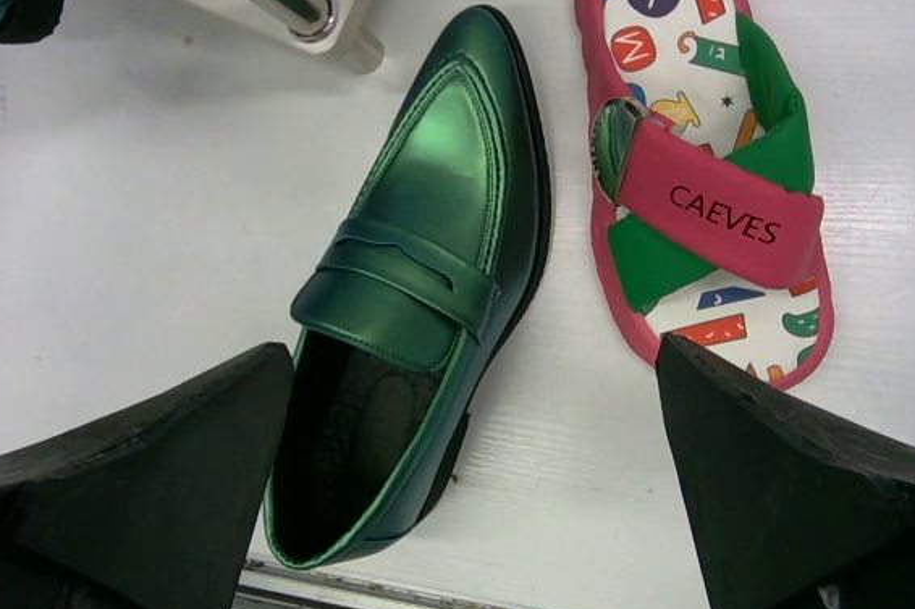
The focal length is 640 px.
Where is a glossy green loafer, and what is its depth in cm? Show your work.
Location: (424, 280)
Edge pixels: (289, 566), (523, 60)
Size in the image = sqrt((523 - 289)^2 + (566 - 60)^2) = 557 px
Actual size ≈ 27.3 cm
Distance = focal length * actual size / size in the image = 640 * 27.3 / 557 = 31.4 cm
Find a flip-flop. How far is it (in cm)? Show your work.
Location: (705, 207)
Edge pixels: (593, 159), (809, 137)
Size in the image = sqrt((809 - 593)^2 + (159 - 137)^2) = 217 px
Actual size ≈ 9.3 cm
Distance = focal length * actual size / size in the image = 640 * 9.3 / 217 = 27.4 cm
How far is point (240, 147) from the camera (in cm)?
41.6
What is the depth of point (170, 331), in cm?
42.8
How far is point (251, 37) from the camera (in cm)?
41.5
